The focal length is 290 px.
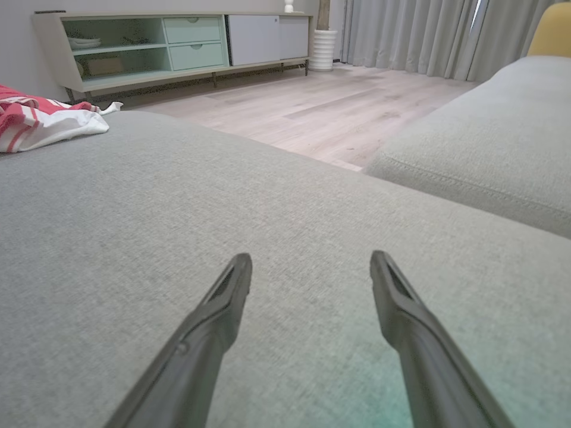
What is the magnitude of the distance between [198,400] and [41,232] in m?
0.20

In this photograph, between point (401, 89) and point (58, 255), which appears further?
point (401, 89)

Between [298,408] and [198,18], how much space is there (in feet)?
7.87

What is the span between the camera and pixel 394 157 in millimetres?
430

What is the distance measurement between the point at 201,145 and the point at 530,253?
31.8cm

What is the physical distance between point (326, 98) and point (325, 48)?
1.23 m

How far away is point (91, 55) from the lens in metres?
1.88

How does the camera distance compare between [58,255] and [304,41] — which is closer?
[58,255]

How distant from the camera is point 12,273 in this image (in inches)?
6.53

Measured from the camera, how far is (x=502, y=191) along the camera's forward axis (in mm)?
343

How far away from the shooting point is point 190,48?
2.04 metres

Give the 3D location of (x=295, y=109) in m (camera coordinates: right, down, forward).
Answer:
(0.070, -0.670, 1.943)

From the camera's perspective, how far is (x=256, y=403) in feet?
0.33

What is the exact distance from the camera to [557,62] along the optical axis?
1.36m

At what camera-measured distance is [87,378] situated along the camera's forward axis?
0.369 feet

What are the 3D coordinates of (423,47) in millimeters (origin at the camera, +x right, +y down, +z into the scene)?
(1470, -1775, 3116)

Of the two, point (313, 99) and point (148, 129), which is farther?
point (313, 99)

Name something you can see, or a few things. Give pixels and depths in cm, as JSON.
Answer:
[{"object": "grey sofa seat", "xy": [520, 137], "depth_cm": 41.1}, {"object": "low cabinet", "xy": [162, 47], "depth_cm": 195.8}]
